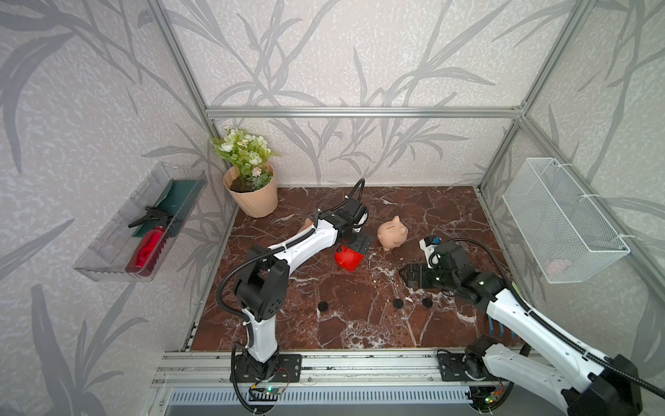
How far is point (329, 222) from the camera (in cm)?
64.8
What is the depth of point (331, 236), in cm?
62.6
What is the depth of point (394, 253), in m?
1.00
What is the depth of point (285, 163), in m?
1.17
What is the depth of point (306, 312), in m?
0.86
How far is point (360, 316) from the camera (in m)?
0.85
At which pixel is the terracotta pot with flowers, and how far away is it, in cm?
(252, 181), 101.1 cm
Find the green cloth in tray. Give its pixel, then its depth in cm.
(178, 199), 75.8 cm
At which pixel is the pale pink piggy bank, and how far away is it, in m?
(391, 234), 0.958 m
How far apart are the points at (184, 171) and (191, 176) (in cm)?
2.6
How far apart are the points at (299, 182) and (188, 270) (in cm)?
59.7
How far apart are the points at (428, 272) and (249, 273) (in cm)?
46.7
